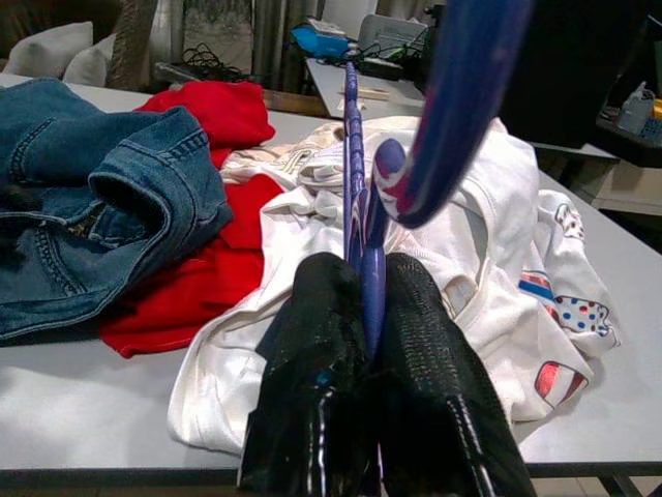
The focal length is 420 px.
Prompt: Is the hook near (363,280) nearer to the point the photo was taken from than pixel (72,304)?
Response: yes

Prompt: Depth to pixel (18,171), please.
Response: 32.3 cm

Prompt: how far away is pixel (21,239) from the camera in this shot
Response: 28.2 cm

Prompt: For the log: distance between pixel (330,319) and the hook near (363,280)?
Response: 1.4 cm

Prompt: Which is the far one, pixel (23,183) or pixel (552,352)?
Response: pixel (23,183)

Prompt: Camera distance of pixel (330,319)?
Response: 6.6 cm

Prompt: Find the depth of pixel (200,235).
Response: 27.0 cm

